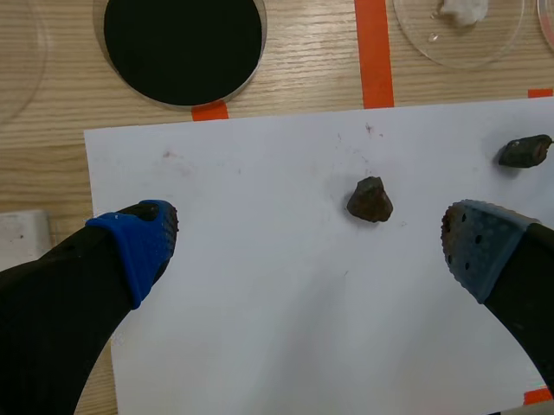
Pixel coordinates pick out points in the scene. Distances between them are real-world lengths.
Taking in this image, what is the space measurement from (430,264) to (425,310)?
0.031 meters

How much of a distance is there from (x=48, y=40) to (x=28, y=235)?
103 millimetres

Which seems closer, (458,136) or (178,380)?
(178,380)

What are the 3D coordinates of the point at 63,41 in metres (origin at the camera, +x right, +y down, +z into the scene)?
(-0.114, -0.091, 0.178)

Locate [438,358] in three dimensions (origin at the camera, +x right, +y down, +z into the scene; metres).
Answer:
(0.104, 0.095, 0.222)

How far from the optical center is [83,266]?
0.072m

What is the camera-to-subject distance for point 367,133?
0.680 feet

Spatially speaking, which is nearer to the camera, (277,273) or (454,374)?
(277,273)

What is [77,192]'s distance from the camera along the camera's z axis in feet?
0.598

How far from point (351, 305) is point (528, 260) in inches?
5.67

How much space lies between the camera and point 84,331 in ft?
0.238

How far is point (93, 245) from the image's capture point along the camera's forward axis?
7.6cm

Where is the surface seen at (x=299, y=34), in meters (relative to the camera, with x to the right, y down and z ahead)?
(0.012, -0.105, 0.198)

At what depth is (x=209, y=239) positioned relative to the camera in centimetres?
19.5

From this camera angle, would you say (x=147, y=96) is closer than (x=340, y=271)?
Yes

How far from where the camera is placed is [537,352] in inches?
2.93

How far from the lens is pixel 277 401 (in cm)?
20.5

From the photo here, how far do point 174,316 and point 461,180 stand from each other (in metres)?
0.197

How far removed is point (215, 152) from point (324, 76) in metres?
0.079

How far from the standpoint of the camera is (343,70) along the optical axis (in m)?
0.203

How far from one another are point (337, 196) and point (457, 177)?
8.2cm
